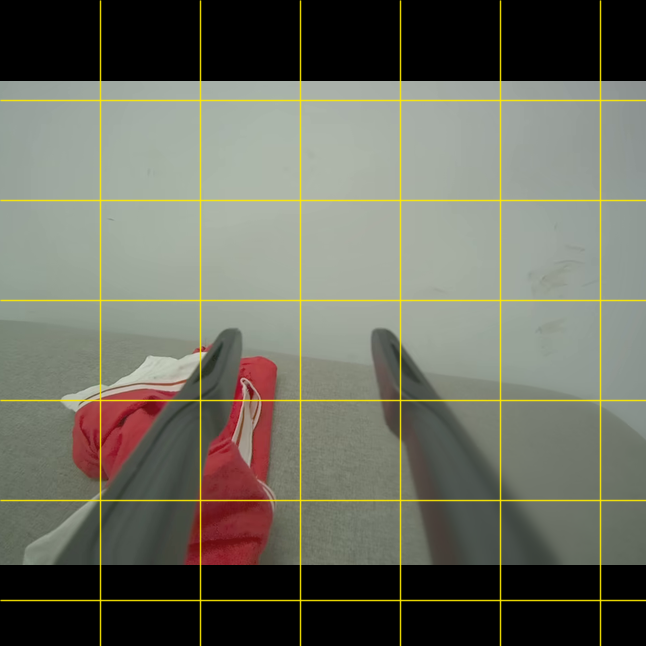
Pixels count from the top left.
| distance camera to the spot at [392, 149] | 0.54 metres. |
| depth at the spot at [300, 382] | 0.41 metres. |
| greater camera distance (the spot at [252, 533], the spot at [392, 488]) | The spot at [392, 488]. |
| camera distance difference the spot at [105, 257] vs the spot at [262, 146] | 0.11 metres. |
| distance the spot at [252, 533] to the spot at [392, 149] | 0.57 metres. |
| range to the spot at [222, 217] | 0.61 metres. |
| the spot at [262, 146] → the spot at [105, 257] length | 0.41 metres. |
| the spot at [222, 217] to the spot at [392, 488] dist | 0.54 metres. |
